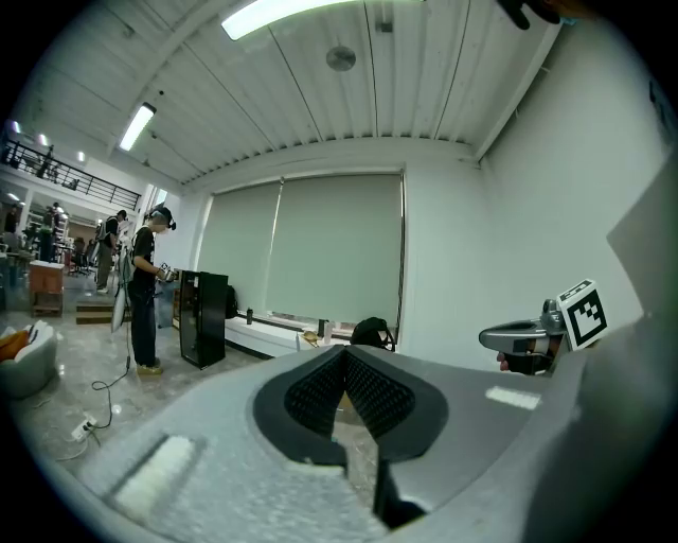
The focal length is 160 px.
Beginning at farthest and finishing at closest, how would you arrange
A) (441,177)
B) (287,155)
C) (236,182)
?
(236,182) → (287,155) → (441,177)

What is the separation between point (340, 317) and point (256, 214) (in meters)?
1.954

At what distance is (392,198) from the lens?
1847 millimetres

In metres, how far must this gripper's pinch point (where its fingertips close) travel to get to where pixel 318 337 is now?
1.899

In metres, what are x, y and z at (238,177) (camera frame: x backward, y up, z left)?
(-2.223, 1.520, 1.695)

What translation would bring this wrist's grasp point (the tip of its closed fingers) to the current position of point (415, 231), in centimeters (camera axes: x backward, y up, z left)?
(-143.8, 43.1, -77.5)

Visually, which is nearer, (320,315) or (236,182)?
(320,315)

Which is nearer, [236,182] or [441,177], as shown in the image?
[441,177]

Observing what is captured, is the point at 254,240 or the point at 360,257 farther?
the point at 254,240

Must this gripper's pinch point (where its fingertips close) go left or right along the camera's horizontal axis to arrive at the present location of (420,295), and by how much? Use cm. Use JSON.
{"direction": "right", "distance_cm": 78.0}

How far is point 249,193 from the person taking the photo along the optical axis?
7.704 ft

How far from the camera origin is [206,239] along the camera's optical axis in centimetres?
248.6

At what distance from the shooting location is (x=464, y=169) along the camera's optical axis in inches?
58.09

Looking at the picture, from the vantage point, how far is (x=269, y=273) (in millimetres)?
2088

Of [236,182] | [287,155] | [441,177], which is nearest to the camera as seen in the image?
[441,177]

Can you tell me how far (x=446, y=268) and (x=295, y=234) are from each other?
1831mm

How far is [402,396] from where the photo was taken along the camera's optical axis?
0.057 metres

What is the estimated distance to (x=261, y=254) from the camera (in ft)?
7.070

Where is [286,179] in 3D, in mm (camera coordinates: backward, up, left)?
(-2189, 1341, 809)

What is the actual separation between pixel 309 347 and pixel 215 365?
114.9 cm

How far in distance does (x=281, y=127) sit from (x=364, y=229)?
168.5 cm

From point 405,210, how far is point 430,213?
0.321 m

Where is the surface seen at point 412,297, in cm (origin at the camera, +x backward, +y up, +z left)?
(-148.9, -28.9, -71.5)

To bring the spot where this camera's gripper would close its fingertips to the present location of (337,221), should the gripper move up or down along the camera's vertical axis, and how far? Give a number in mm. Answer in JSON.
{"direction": "up", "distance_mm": 641}

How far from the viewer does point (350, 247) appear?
1.893 m

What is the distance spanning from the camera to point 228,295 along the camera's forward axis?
209.9cm

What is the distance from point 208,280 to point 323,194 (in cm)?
172.4
